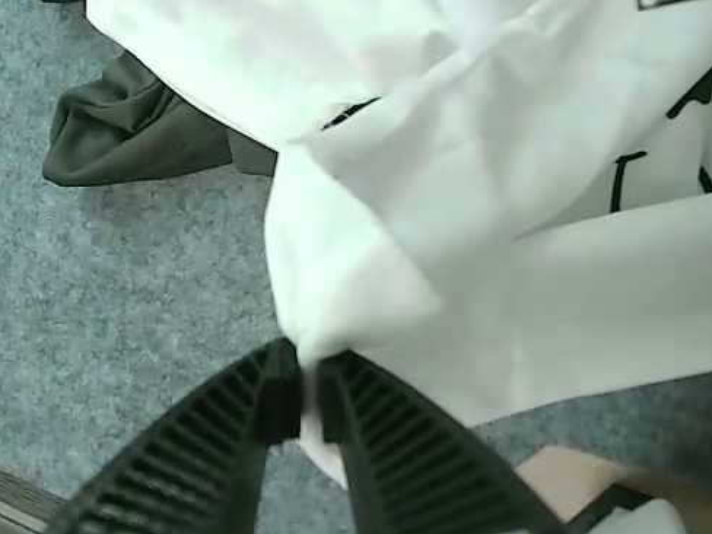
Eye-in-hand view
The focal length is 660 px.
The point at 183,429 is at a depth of 101 mm.
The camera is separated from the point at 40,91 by 285 mm.
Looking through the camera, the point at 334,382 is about 120 mm away.
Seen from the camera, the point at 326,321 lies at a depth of 135 mm.
